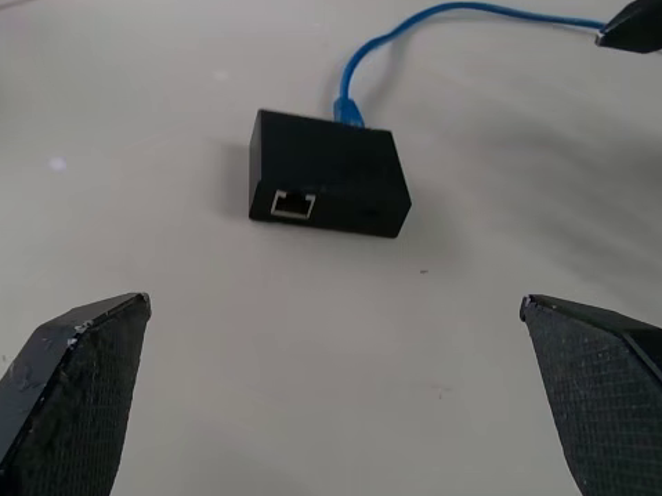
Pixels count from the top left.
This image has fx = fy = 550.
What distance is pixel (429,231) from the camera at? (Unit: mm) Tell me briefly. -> The camera is 200 mm from pixel (429,231).
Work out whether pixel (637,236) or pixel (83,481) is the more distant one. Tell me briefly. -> Pixel (637,236) is further away.
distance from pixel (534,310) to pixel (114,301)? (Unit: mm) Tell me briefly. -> Looks like 73 mm.
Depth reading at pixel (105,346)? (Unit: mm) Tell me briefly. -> It's about 76 mm away.
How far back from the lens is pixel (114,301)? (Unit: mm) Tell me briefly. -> Pixel (114,301) sits about 87 mm away.
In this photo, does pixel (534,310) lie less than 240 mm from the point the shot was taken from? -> Yes
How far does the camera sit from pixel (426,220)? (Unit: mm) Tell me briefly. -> Pixel (426,220) sits about 204 mm away.
